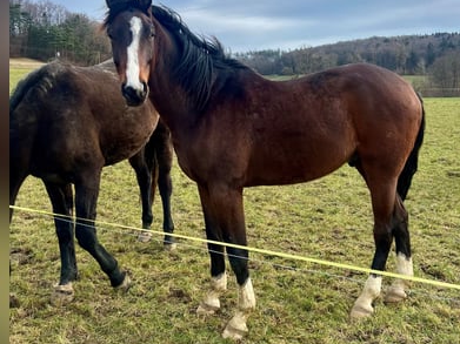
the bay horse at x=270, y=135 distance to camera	2853 mm
